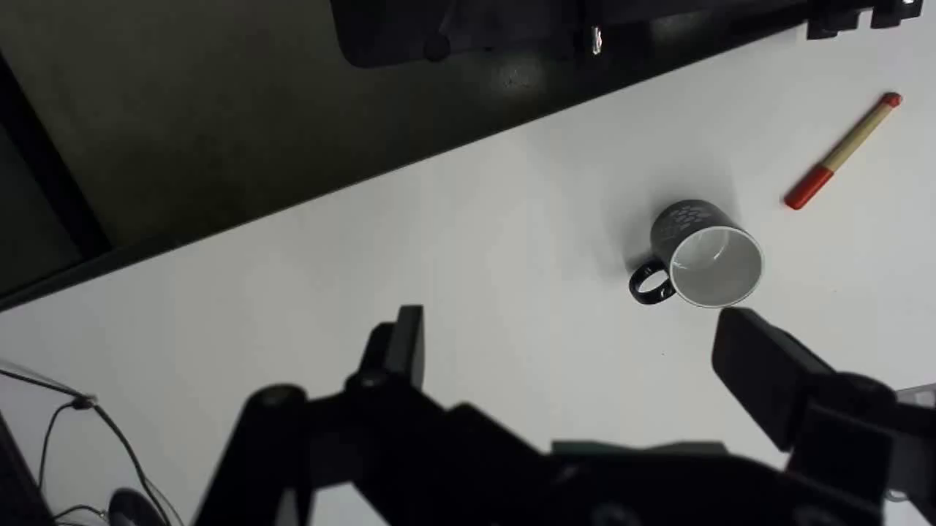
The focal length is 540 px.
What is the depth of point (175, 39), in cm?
144.3
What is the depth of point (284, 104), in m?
1.457
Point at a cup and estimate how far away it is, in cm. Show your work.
Location: (706, 253)
Edges: (694, 304), (700, 200)
Size in the image = √((700 − 694)² + (304 − 200)²) = 104 px
Physical size ≈ 10.9 cm
Depth = focal length × physical size ÷ size in the image = 540 × 10.9 ÷ 104 = 56.6 cm
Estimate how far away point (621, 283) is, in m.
0.630
